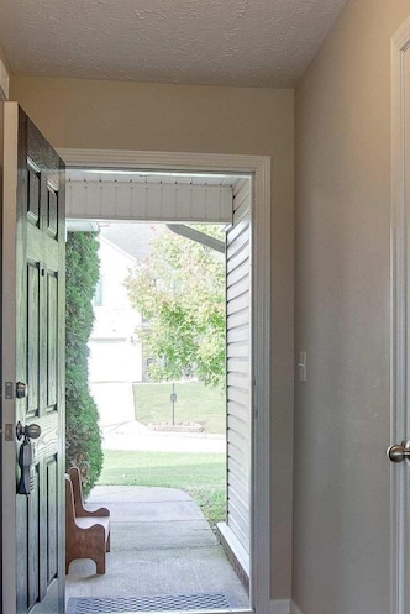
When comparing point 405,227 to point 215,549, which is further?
point 215,549

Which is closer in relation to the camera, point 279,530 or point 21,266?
point 21,266

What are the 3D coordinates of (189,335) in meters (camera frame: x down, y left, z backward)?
(0.34, 0.18, -9.23)

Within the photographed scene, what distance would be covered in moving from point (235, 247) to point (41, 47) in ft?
6.44

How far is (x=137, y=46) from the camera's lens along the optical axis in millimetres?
3296

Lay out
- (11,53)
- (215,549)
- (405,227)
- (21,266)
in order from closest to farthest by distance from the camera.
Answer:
(405,227) → (21,266) → (11,53) → (215,549)

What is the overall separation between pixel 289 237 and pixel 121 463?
5.67 m

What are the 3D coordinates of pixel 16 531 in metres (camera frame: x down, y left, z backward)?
(0.79, 0.66, -2.72)

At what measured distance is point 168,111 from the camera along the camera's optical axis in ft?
12.2

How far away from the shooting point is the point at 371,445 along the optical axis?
98.5 inches

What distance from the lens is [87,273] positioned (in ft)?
20.0

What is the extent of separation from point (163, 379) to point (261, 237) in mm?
5744

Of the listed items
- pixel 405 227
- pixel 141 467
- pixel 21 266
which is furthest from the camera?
pixel 141 467

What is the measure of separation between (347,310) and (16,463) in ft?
4.24

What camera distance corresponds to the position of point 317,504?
3.17m

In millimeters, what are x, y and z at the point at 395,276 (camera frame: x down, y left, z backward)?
(-89, -561, -2297)

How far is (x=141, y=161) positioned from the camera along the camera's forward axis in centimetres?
366

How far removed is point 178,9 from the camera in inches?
117

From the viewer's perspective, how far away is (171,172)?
12.2ft

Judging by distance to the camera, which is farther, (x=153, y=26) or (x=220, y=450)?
(x=220, y=450)

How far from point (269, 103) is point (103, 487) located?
4873mm

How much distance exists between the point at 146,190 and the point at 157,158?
1.84m

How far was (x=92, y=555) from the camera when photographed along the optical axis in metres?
4.43
